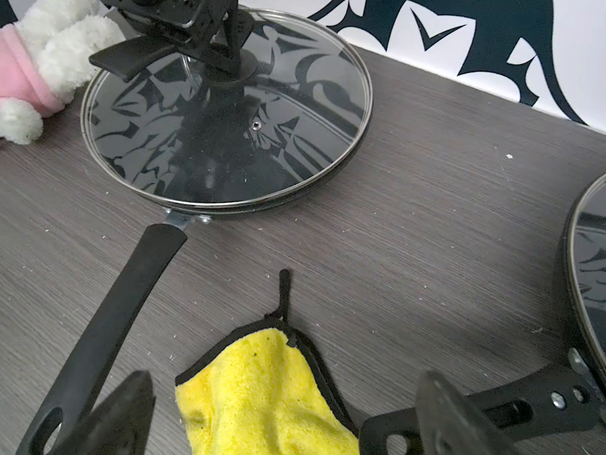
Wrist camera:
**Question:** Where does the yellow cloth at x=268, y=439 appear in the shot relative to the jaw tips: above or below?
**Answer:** Below.

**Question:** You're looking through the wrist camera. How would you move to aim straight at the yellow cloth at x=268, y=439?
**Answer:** Left: 1.9 cm, then down: 16.7 cm.

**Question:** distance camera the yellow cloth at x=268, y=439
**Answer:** 24.1 cm.

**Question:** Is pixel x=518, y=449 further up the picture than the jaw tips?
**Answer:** No.

